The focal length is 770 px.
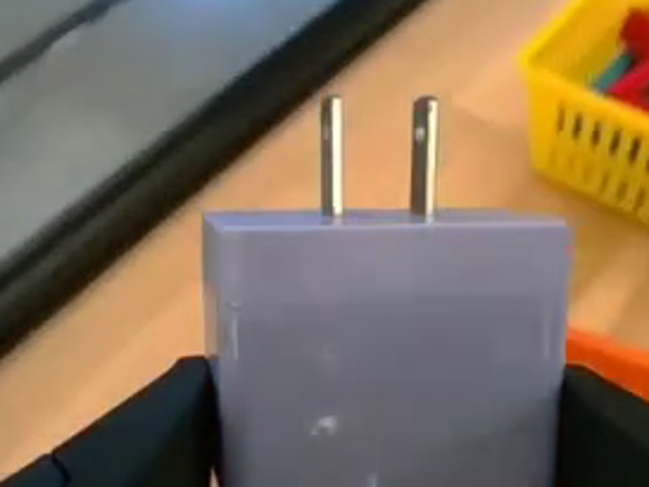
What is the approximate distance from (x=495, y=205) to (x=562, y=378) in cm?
21.3

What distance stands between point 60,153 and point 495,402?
62.43 inches

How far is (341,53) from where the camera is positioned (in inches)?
14.03

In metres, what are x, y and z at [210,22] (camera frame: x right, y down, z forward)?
(-0.273, -0.525, 1.834)

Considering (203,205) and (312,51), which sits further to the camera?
(312,51)

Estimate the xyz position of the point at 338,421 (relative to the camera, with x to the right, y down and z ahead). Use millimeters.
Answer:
(2, 21, 92)

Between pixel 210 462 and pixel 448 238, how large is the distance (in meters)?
0.041

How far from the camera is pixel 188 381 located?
9.6 centimetres

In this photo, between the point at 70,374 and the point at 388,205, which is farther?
the point at 388,205

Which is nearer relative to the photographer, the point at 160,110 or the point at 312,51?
the point at 312,51

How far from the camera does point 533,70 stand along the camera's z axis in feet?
0.889

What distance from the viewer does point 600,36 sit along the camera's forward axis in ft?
1.054

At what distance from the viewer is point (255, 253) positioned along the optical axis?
0.295ft

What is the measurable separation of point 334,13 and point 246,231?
295 mm

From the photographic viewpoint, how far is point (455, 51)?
1.208 feet

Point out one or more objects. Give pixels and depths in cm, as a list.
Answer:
- lilac plug adapter [388, 424]: 9.3 cm

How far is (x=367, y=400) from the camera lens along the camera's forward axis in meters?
0.093

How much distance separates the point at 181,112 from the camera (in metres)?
1.631
